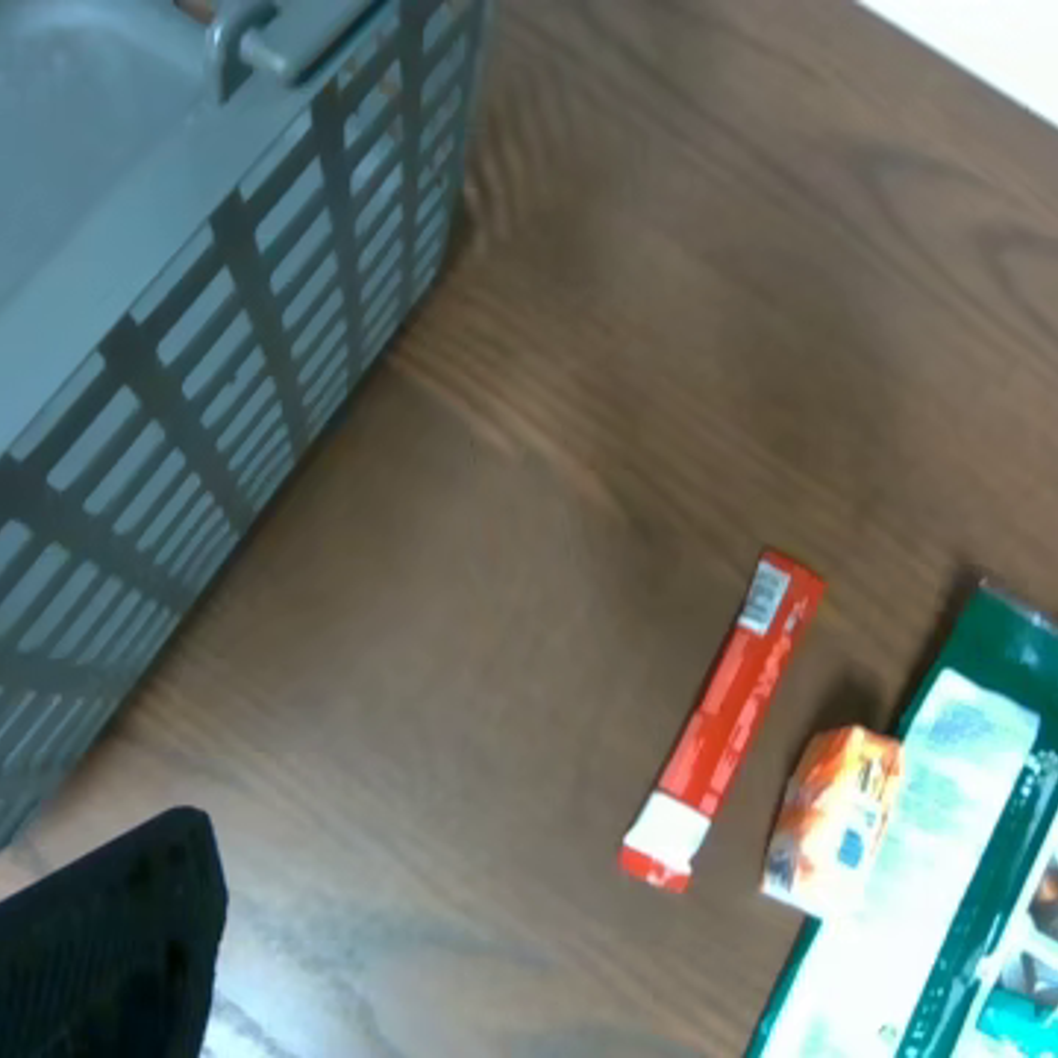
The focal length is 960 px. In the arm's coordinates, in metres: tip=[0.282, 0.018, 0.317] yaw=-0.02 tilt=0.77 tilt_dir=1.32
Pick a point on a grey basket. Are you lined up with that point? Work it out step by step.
Grey basket: at (22, 518)
Where the gripper would land if it went straight down: (489, 822)
Gap right in the picture ≈ -0.115 m
Gap up in the picture ≈ 0.066 m
Picture right, in the arm's axes = (cos(yaw), sin(yaw)) = (cos(-0.02), sin(-0.02)) = (1.000, -0.020)
Picture up, in the arm's axes = (-sin(yaw), cos(yaw)) = (0.020, 1.000)
Move = gap right × picture right + gap up × picture up = -0.115 × (1.000, -0.020) + 0.066 × (0.020, 1.000) = (-0.114, 0.068) m
Target = tip + move = (0.282, 0.018) + (-0.114, 0.068) = (0.168, 0.086) m
Length of the move = √((-0.114)² + 0.068²) = 0.133 m
Lined up (within 0.02 m)? 0.133 ≥ 0.02, so no
